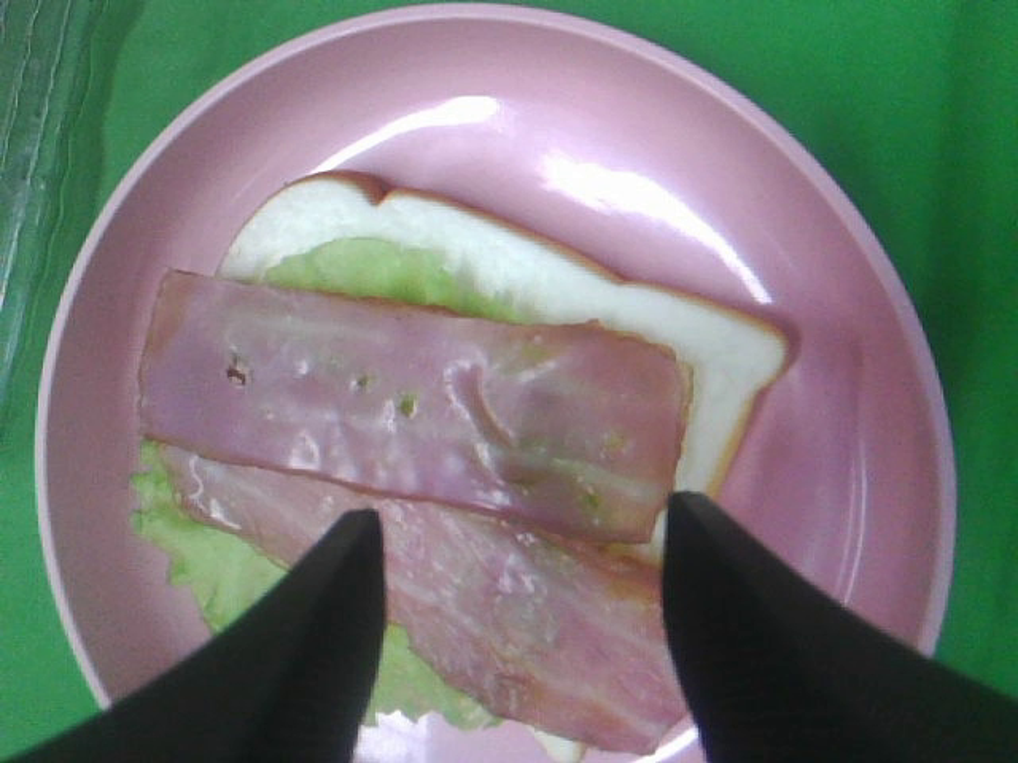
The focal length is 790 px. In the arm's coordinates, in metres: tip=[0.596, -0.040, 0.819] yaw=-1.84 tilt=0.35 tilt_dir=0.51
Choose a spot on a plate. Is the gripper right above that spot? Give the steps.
Plate: at (557, 123)
Going straight down, the gripper lands at: (562, 470)
Gap right in the image ≈ -0.007 m
Gap up in the image ≈ 0.077 m
Image right, in the arm's axes = (cos(yaw), sin(yaw)) = (cos(-1.84), sin(-1.84)) = (-0.266, -0.964)
Image up, in the arm's axes = (-sin(yaw), cos(yaw)) = (0.964, -0.266)
Move = gap right · image right + gap up · image up = -0.007 · (-0.266, -0.964) + 0.077 · (0.964, -0.266) = (0.076, -0.014) m
Goal = tip + move = (0.596, -0.040) + (0.076, -0.014) = (0.672, -0.054) m
Length of the move = √(0.076² + (-0.014)²) = 0.077 m
Lined up (within 0.02 m)? 0.077 ≥ 0.02, so no
